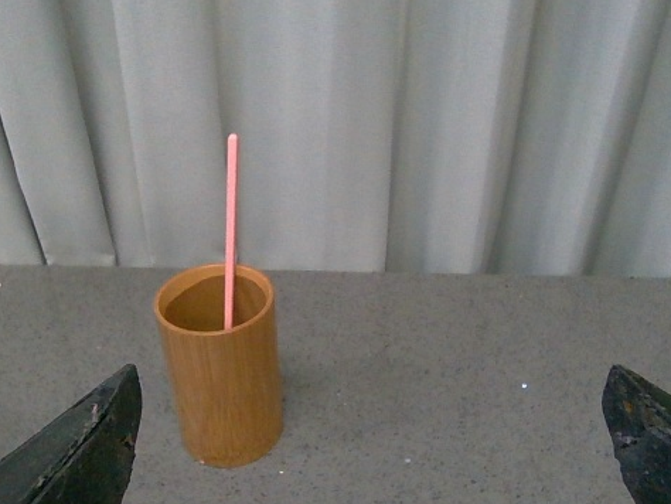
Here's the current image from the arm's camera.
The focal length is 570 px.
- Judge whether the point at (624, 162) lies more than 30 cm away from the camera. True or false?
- true
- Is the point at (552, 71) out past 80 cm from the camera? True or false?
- false
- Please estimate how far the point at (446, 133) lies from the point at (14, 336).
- 48.3 cm
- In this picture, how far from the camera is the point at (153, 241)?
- 63.1 cm
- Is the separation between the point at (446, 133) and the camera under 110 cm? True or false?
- true
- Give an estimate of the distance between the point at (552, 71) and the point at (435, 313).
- 27.7 cm
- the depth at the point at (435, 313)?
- 59.0 cm
